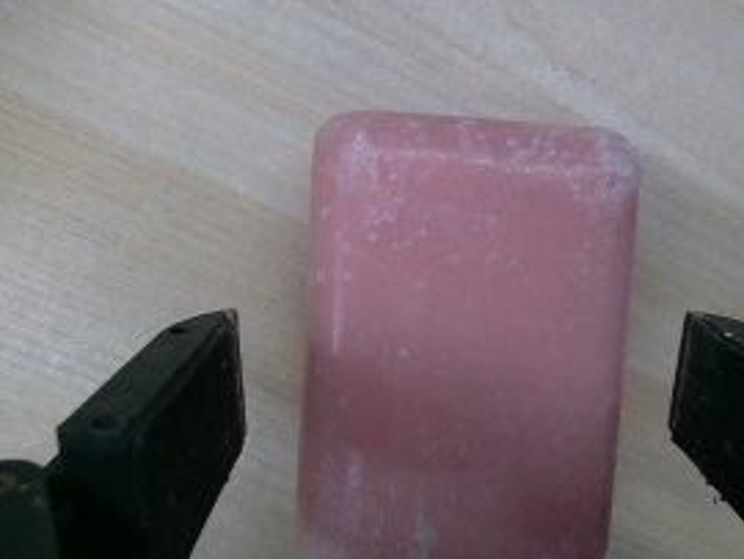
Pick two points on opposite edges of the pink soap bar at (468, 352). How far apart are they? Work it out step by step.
True span: about 4.9 cm
Opposite edges: (311, 344), (621, 360)
Span in the image = sqrt((621 - 311)^2 + (360 - 344)^2) = 310 px
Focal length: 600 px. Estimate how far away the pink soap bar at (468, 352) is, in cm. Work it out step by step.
Depth = focal length * true span / span in the image = 600 * 4.9 / 310 = 9.5 cm
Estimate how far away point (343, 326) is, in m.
0.092
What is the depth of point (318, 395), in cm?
9.3
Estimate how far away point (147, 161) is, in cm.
11.7
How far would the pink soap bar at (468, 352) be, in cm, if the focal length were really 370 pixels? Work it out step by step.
Depth = focal length * true span / span in the image = 370 * 4.9 / 310 = 5.8 cm
